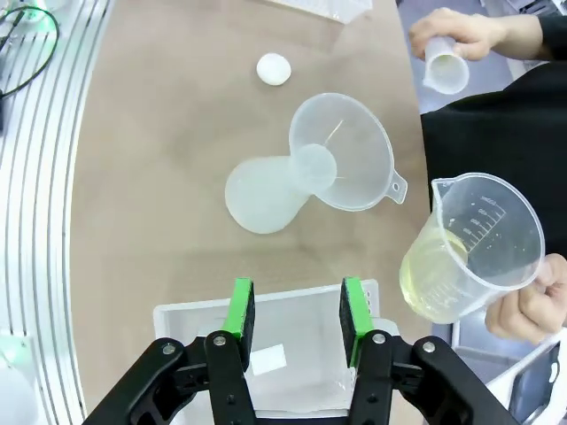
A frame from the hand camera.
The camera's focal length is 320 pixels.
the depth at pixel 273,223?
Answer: 16.7 in
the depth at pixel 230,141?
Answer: 17.1 in
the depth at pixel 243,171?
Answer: 16.6 in
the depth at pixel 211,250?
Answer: 16.1 in
